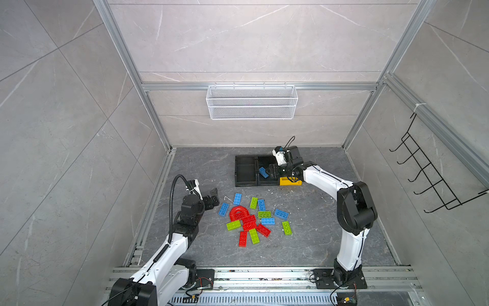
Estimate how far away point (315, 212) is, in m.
0.940
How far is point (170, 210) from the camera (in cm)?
59.7
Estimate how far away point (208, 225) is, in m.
0.900
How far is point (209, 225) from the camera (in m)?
0.897
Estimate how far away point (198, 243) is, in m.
0.846
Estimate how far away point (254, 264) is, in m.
0.790
